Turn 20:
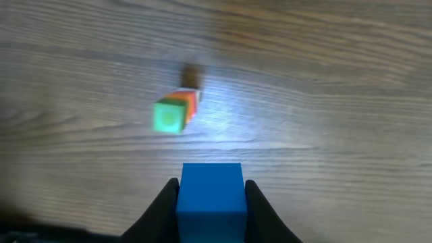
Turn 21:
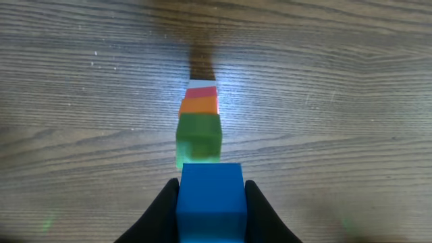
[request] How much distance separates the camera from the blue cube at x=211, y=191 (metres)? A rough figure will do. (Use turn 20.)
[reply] 0.08 meters
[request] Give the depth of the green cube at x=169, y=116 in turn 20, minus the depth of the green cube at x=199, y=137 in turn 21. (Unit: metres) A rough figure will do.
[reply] 0.07 meters
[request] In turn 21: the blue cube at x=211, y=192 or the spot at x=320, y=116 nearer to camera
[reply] the blue cube at x=211, y=192
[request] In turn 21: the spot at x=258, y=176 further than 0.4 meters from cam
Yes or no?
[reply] no
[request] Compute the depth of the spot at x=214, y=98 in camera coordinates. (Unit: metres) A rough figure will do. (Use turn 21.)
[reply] 0.16 meters
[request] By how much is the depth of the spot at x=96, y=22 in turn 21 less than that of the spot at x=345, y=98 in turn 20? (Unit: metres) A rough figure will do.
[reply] 0.09 meters
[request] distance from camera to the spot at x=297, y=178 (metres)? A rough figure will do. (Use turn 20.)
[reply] 0.32 meters
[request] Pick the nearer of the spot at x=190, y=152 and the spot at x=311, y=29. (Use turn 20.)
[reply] the spot at x=311, y=29
